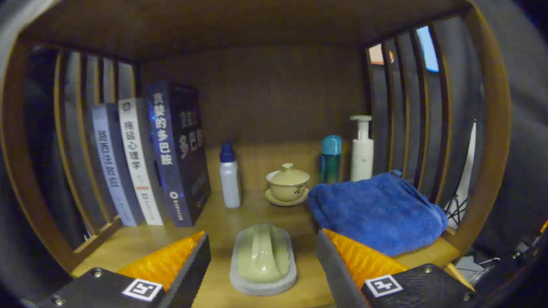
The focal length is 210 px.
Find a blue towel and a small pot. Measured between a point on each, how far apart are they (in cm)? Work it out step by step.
Blue towel: pixel (374, 210), depth ≈ 25.4 cm
Small pot: pixel (287, 180), depth ≈ 36.8 cm
Difference across the image ≈ 11.4 cm
Depth difference = 36.8 - 25.4 = 11.4 cm
Distance = √(difference across the image² + depth difference²) = √(11.4² + 11.4²) = 16.1 cm
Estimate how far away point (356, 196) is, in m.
0.29
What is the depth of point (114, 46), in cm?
25.4
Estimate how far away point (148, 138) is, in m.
0.31
